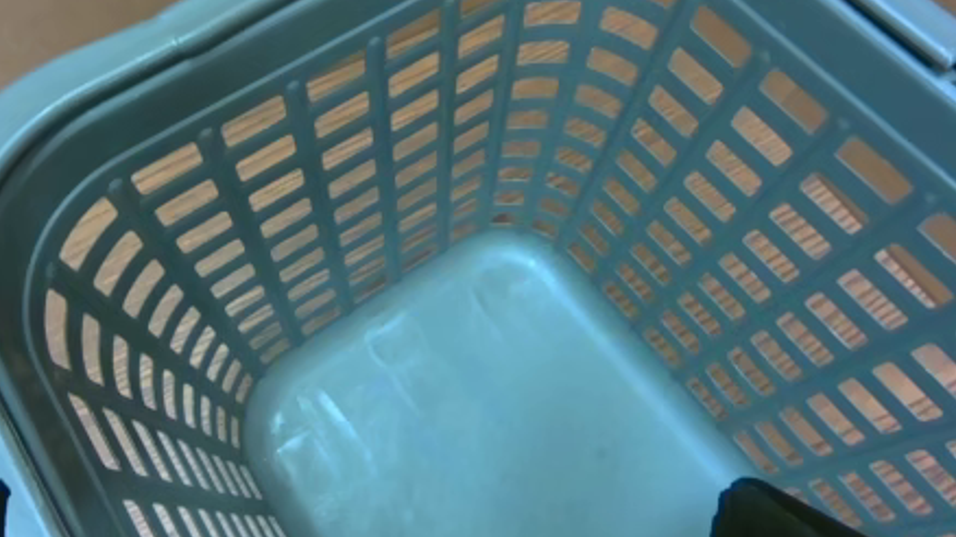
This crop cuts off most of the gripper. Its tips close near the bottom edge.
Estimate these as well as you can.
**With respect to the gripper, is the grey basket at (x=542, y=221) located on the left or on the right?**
Right.

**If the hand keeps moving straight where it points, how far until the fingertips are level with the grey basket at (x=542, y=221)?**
33.1 centimetres.

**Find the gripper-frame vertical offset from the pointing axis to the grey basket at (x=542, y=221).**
Down by 9.1 centimetres.

